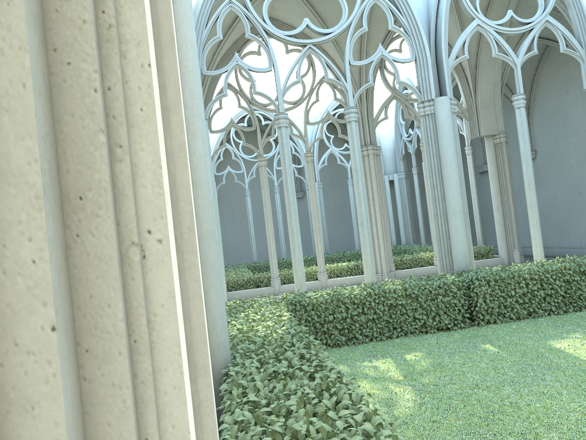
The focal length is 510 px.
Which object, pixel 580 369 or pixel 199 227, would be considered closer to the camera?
pixel 199 227

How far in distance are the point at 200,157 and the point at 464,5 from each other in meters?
7.55

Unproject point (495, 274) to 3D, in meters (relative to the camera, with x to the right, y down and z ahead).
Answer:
(3.34, 0.89, 8.35)

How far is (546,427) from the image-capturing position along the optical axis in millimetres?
4172

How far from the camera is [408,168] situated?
27421 mm

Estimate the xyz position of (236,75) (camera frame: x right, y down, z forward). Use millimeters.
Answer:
(-1527, -3875, 13611)

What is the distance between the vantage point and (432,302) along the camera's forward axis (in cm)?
810

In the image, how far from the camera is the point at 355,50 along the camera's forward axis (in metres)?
13.4

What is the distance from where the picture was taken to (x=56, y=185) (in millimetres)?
386

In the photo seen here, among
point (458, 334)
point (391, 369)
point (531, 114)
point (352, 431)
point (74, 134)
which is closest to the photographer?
point (74, 134)

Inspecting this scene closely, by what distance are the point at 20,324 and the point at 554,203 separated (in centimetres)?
2087

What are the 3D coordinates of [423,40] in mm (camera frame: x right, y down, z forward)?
(2389, -3267, 9272)

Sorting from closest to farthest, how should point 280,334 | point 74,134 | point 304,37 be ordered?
point 74,134 → point 280,334 → point 304,37

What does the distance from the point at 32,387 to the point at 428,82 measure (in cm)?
969

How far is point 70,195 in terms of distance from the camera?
0.40 m

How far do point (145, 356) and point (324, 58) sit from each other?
364 inches

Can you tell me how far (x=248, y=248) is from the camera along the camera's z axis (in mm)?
26046

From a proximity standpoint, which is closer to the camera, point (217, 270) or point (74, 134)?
point (74, 134)

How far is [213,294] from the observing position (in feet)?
13.5

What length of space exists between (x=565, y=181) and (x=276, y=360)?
17.1m

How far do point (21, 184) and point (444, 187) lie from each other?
937 centimetres

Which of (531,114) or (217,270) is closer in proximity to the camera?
(217,270)

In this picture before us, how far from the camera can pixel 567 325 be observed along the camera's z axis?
7.63 m
